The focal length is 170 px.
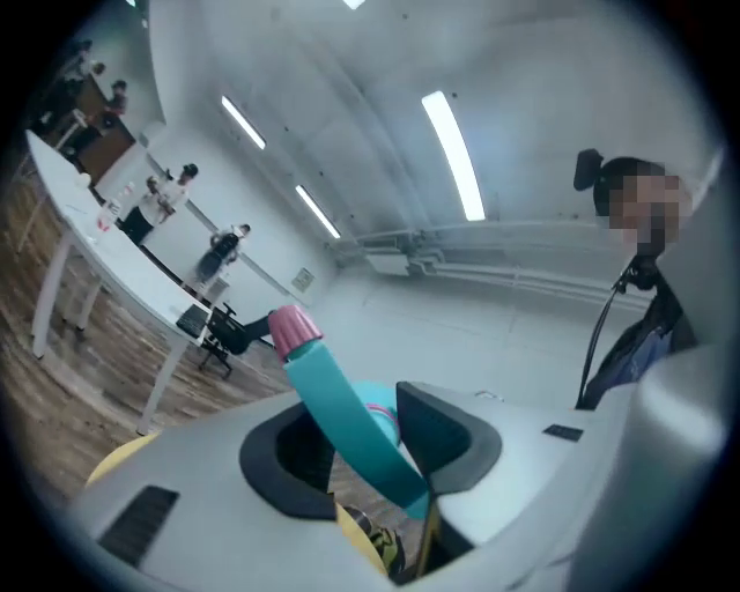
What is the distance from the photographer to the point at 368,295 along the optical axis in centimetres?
446.4

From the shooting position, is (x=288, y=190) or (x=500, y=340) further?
(x=288, y=190)

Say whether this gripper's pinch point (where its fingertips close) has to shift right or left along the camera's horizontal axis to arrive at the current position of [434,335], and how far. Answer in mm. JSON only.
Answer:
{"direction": "right", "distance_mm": 1036}

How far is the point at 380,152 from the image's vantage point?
2410mm

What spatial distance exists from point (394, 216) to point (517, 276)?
2582mm

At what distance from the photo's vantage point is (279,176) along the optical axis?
377.7 centimetres

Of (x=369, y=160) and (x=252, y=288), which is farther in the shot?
(x=252, y=288)

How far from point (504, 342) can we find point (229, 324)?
3.965 meters

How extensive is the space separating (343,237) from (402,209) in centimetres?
206.9

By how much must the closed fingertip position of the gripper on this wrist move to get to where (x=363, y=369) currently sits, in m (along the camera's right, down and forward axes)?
(-0.198, 1.422, 3.083)

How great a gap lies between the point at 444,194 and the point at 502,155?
42.73 inches

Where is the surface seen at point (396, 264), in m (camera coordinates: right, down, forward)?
(0.484, -0.619, 3.715)

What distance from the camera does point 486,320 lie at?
8.249ft

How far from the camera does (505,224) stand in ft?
6.069

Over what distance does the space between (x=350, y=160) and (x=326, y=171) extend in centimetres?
78.6

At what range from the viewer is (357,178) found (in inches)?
125.72

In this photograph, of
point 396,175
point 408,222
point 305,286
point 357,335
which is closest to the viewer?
point 396,175

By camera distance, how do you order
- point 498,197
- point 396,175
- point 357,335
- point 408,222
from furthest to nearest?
point 357,335, point 408,222, point 396,175, point 498,197

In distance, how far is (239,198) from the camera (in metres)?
3.578

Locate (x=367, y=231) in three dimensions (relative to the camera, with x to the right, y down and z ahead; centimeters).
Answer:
(-16.7, -158.6, 438.6)

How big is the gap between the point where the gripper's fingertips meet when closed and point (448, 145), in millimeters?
2071

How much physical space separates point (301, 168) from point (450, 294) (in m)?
4.181

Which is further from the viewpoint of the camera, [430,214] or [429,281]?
[429,281]

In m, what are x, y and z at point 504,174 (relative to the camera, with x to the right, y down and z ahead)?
(1.853, -1.685, 1.842)

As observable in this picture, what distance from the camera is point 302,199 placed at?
14.109 feet

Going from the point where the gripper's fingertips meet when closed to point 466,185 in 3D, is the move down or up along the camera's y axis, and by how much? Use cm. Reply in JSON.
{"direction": "up", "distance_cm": 121.2}

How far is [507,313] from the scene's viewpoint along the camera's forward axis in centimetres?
237.3
